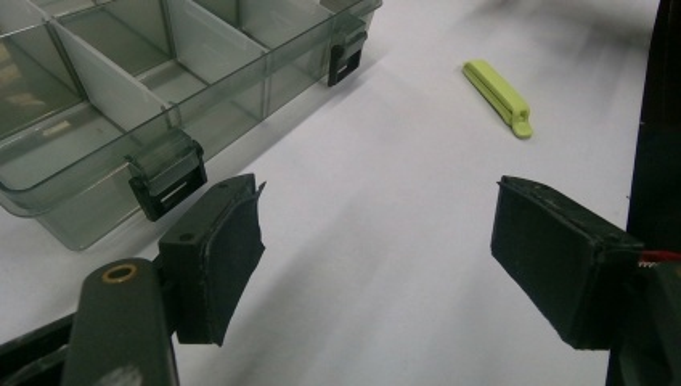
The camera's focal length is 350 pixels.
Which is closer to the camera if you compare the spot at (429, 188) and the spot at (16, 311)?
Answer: the spot at (16, 311)
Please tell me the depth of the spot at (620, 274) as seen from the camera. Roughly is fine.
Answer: 65 mm
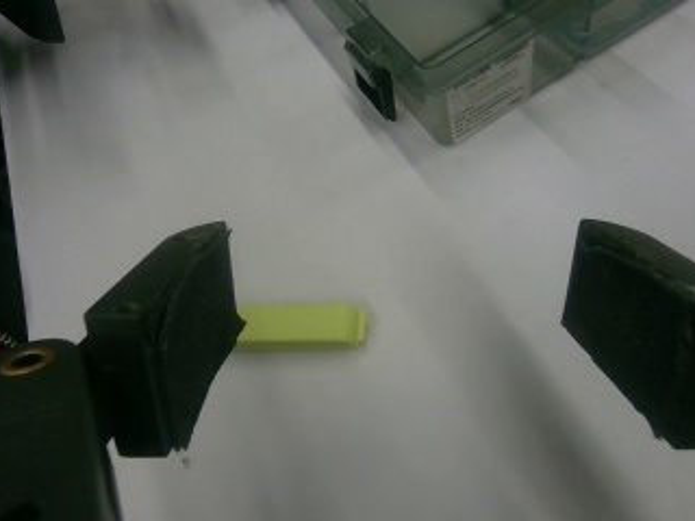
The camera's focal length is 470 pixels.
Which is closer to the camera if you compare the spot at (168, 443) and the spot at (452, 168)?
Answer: the spot at (168, 443)
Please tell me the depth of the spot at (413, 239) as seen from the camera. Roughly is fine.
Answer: 168 mm
